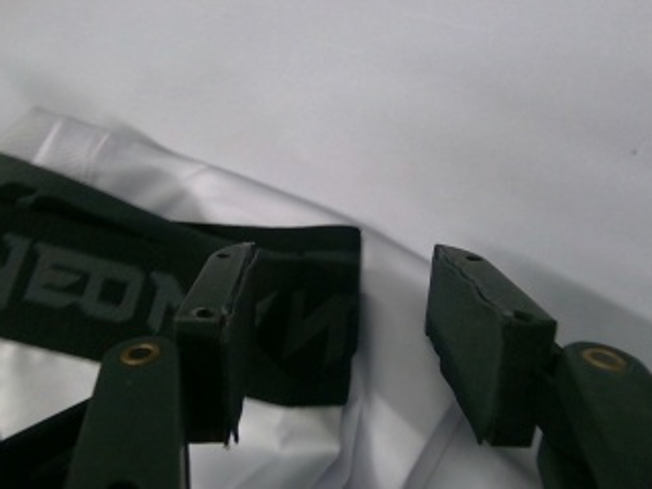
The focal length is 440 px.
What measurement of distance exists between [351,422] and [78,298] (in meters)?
0.08

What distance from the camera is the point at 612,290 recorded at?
0.12m

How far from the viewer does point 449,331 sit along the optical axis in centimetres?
9.1

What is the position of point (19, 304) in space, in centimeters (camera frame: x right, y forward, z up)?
(-8.7, 12.0, -1.7)

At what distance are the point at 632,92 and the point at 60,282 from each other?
0.17 meters

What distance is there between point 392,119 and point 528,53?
0.05m

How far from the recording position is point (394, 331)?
4.98 inches

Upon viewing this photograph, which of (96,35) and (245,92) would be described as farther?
(96,35)

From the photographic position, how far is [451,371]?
9.1 cm

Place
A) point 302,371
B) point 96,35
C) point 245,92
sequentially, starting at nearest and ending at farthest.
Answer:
1. point 302,371
2. point 245,92
3. point 96,35

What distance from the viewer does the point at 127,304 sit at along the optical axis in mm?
108

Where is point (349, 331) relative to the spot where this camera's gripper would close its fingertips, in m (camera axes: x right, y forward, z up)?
(0.004, 0.004, -0.016)

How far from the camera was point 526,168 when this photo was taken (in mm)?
134

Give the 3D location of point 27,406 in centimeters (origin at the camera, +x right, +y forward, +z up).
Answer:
(-11.5, 16.3, -6.3)

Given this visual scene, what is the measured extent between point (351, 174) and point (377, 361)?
2.69 inches

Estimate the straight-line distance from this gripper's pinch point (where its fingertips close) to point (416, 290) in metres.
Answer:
0.03

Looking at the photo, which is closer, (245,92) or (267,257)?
(267,257)

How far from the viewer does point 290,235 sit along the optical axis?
0.472ft

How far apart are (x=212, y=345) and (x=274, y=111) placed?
5.30 inches

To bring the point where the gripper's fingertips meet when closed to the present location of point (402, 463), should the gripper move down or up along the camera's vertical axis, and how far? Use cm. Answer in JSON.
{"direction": "down", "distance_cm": 5.1}

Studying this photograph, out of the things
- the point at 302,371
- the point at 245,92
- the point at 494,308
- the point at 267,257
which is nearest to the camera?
the point at 494,308

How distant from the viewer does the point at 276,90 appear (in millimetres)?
186

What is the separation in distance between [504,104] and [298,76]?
0.271ft

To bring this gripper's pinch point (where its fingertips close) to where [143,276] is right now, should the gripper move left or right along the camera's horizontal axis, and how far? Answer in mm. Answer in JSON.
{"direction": "left", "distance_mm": 49}

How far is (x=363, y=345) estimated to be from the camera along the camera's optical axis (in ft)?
0.40

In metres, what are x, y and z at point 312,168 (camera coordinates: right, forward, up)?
(-0.005, 0.165, 0.028)

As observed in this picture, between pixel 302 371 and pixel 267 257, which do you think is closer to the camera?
pixel 302 371
